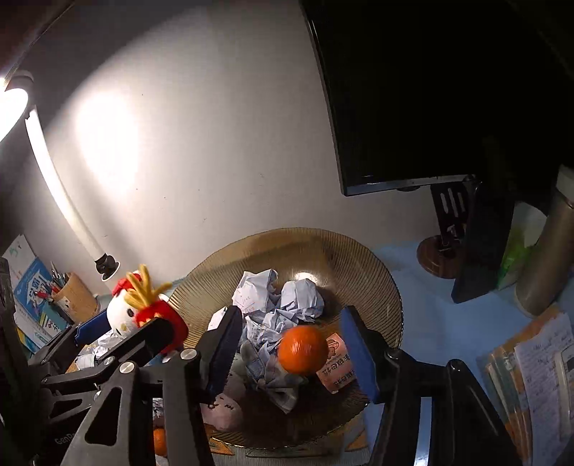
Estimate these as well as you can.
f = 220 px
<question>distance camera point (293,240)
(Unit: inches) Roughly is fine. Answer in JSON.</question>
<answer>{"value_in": 12}</answer>
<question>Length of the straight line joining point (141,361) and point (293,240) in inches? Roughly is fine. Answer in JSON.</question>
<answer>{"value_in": 10}</answer>
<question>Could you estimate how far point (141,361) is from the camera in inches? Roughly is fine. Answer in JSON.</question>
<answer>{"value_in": 3}</answer>
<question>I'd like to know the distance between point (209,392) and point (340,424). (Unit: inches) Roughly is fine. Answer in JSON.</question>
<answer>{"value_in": 4}</answer>
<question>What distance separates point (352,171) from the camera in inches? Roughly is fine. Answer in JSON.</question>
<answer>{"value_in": 6}</answer>
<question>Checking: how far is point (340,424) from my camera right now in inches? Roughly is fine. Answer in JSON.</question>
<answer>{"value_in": 5}</answer>
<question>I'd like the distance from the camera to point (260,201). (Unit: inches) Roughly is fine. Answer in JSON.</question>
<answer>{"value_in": 11}</answer>
